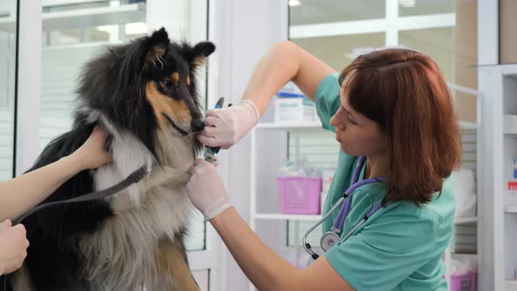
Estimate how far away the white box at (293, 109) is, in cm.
352.3
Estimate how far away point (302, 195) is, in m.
3.451
